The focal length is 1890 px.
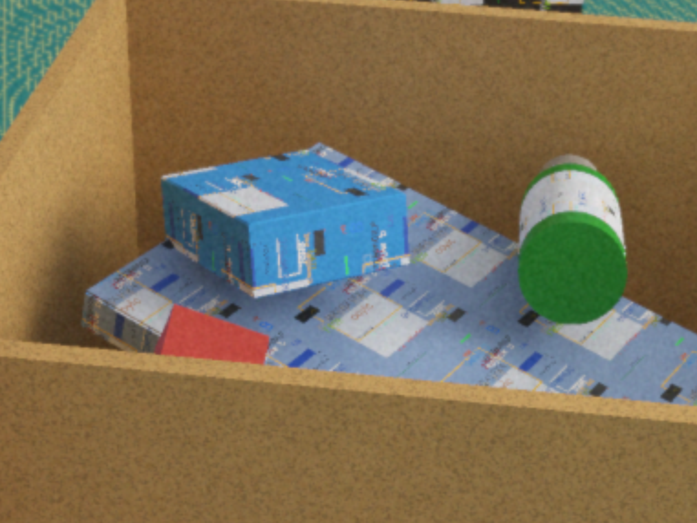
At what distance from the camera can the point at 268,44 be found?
2.799 feet

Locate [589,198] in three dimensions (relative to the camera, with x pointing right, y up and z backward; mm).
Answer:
(98, 25, -760)

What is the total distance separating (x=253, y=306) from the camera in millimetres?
746

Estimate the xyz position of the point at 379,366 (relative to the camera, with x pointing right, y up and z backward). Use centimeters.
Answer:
(1.2, -4.1, -72.9)

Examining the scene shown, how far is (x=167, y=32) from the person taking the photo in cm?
85.8

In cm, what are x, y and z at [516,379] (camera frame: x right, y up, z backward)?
(6.6, -4.6, -73.8)

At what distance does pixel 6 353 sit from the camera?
60.1 centimetres

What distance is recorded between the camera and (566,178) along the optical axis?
0.785 meters

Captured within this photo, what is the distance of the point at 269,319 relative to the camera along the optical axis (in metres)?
0.742

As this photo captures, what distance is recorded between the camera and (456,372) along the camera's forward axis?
0.735 m

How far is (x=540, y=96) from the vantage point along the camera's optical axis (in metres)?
0.846

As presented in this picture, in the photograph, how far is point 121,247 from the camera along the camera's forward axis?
0.889m
